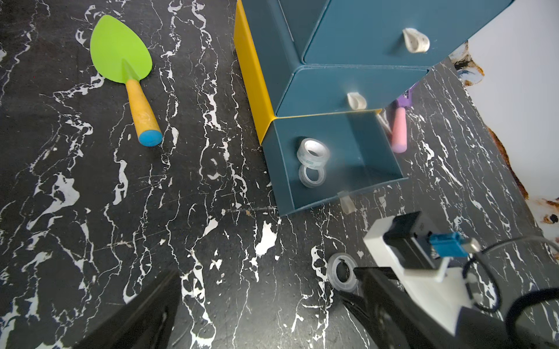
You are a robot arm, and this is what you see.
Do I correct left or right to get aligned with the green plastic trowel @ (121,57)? Looks like left.
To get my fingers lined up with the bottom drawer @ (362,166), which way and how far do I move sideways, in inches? My estimate is 6.1 inches right.
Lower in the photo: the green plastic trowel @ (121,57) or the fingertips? The fingertips are lower in the photo.
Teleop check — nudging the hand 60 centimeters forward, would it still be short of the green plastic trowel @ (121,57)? no
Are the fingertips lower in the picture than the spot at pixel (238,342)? No.
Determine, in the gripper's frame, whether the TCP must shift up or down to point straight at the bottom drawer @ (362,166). The gripper should go down.
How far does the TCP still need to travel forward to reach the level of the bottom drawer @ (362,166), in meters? Estimated 0.247 meters.
